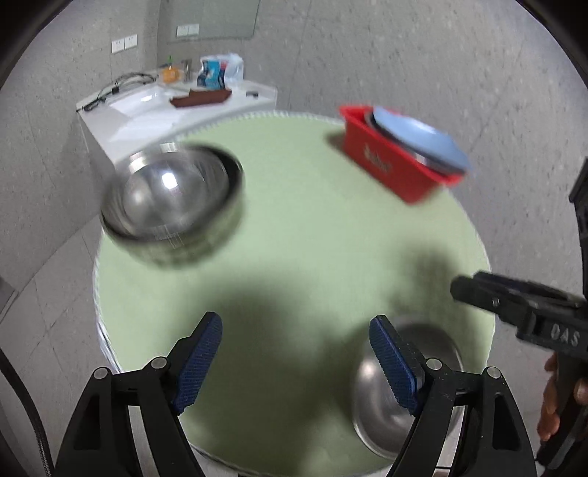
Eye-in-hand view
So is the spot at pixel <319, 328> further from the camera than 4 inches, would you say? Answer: yes
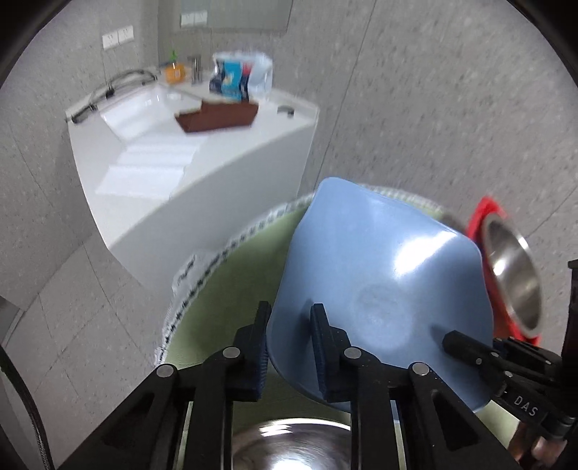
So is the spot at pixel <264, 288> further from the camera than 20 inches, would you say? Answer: no
